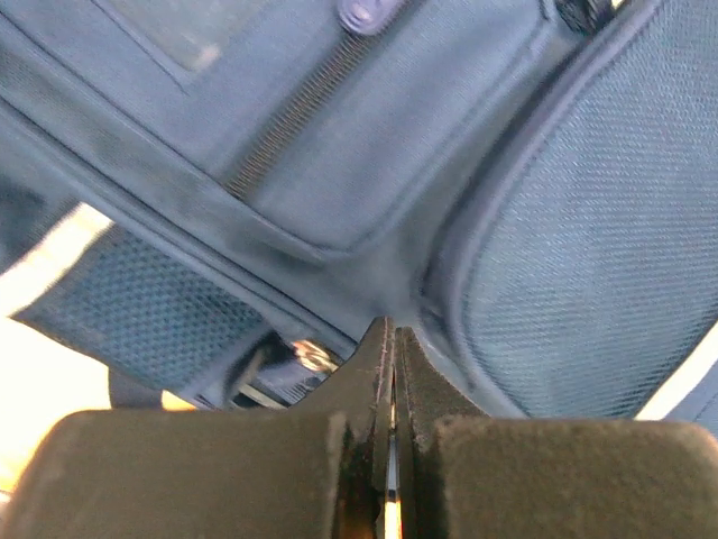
The bag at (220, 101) is located 9.6 cm from the end effector's fingertips.
